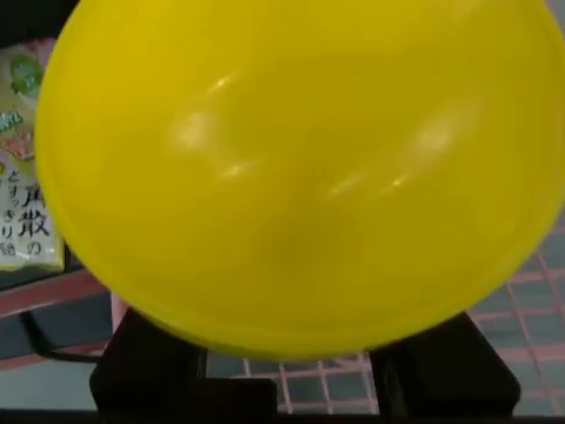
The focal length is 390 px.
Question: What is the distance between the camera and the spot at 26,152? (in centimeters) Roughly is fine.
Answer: 35

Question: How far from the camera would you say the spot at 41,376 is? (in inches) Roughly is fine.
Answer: 37

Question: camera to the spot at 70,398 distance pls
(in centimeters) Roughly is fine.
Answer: 92

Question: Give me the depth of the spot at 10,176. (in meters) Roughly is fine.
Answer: 0.47

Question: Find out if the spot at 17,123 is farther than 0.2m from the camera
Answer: yes

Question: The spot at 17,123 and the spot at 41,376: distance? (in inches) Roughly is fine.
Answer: 36

